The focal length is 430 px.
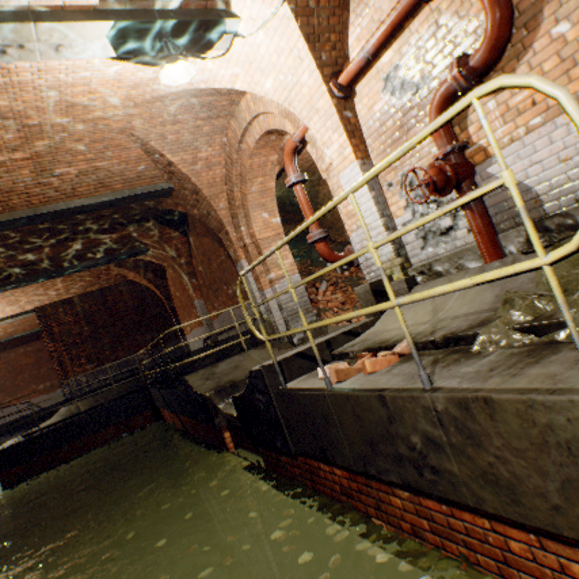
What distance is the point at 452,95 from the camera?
421 cm

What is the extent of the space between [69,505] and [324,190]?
43.2ft

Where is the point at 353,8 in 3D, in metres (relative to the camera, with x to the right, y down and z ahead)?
(0.77, -3.37, 5.12)

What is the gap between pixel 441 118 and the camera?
1949 millimetres

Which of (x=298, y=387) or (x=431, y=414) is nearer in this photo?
(x=431, y=414)

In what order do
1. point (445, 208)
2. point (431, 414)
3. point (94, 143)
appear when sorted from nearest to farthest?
point (445, 208)
point (431, 414)
point (94, 143)

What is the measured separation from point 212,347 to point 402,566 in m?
11.9

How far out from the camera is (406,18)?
442 centimetres

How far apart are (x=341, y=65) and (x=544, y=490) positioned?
5.21 m

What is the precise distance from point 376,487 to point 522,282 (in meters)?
2.11

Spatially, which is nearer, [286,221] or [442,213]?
[442,213]

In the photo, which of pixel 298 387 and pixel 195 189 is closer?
pixel 298 387

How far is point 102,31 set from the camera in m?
4.67

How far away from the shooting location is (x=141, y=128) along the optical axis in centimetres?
776

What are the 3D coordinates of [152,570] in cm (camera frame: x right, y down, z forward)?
(-412, 845, 1332)

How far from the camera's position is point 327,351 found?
514 centimetres

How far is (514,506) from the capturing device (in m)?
2.22

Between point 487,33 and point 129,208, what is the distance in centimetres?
945

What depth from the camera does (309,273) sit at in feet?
45.1

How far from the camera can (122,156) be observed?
328 inches

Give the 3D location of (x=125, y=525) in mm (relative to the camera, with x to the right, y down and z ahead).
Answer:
(-5479, 7873, 14752)

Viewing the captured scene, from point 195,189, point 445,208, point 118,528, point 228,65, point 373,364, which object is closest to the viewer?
point 445,208

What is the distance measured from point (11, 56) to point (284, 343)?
6.80 m
